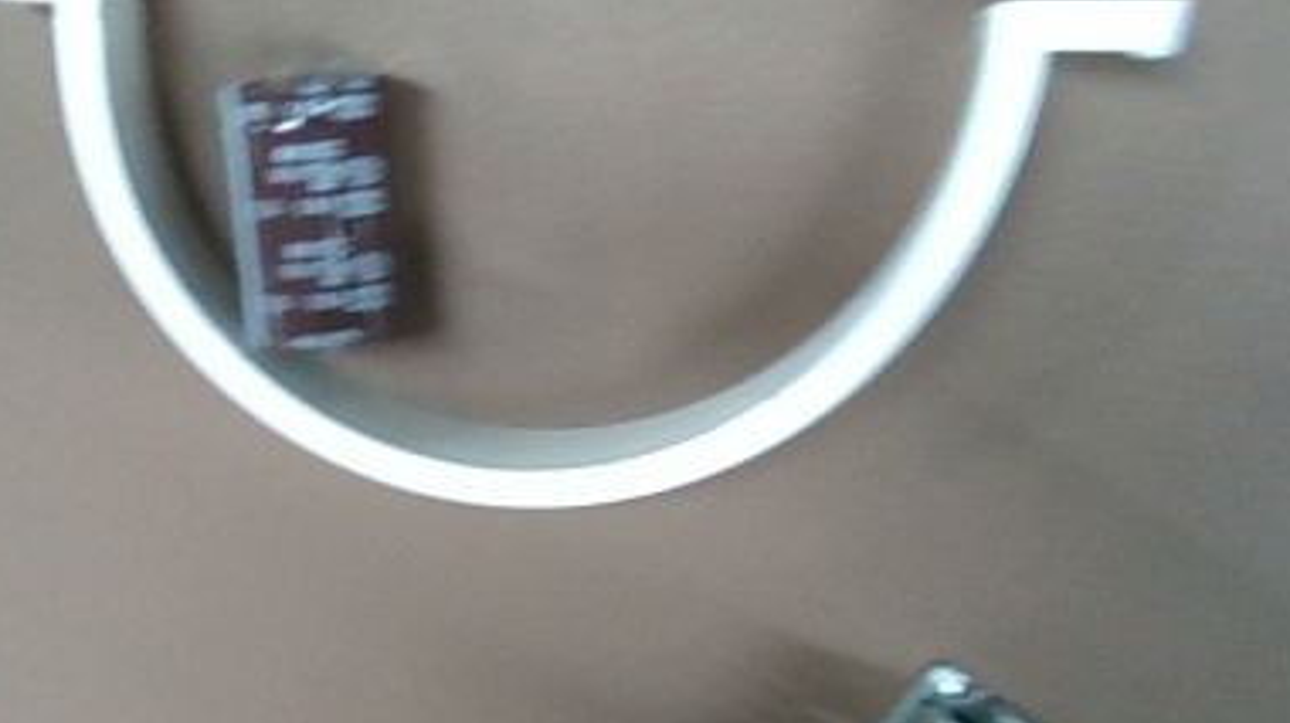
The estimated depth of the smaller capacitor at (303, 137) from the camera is 0.219 m.
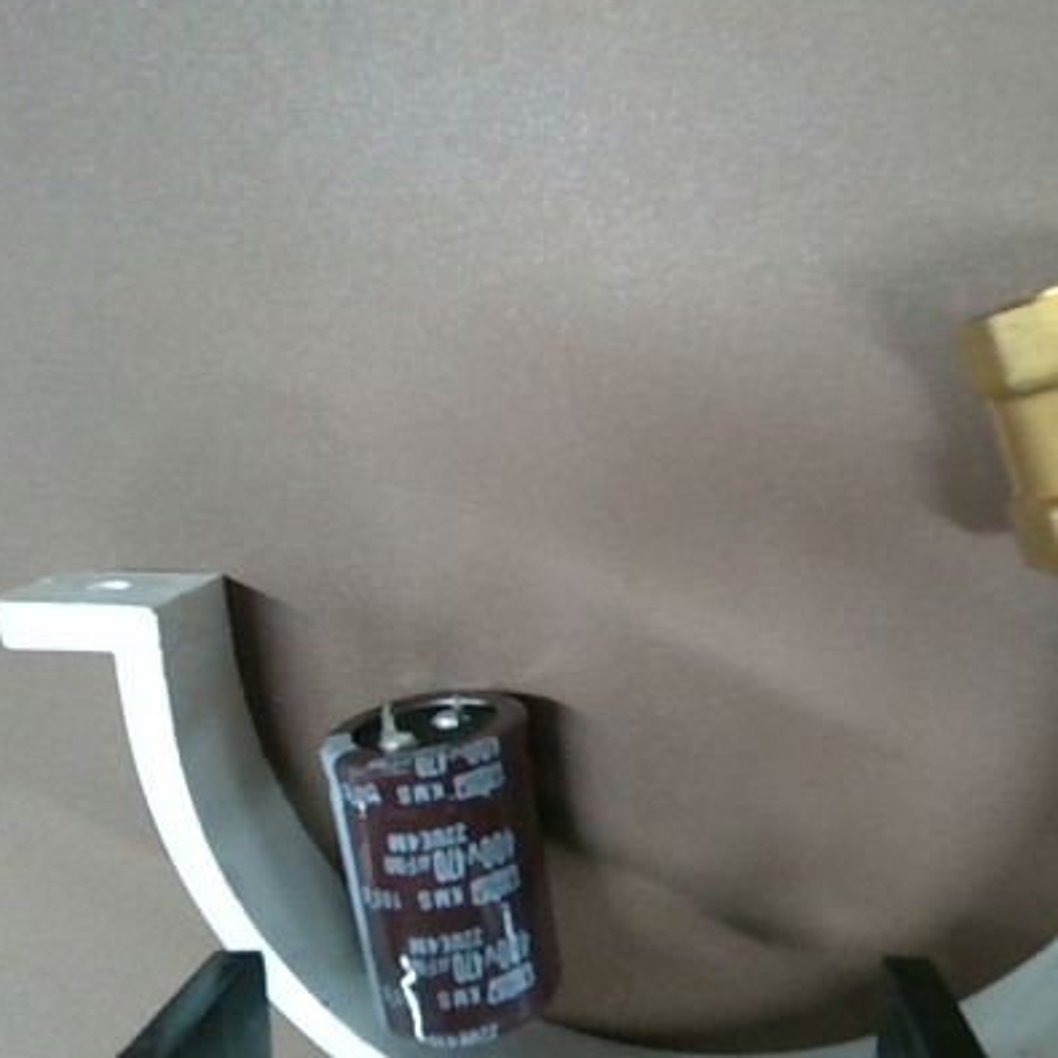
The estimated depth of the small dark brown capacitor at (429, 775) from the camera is 0.141 m.
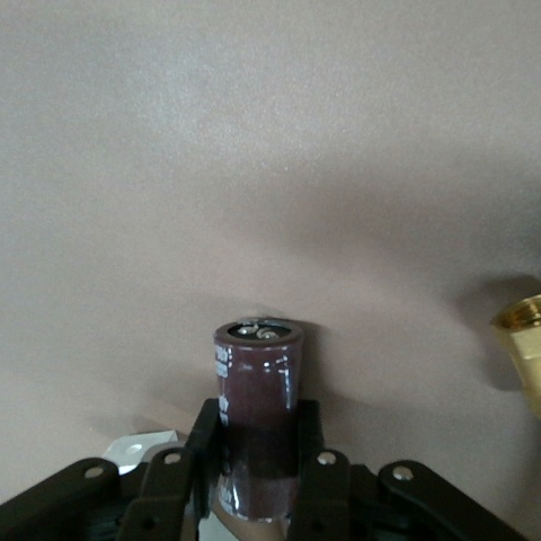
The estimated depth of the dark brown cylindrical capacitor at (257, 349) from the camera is 0.135 m.
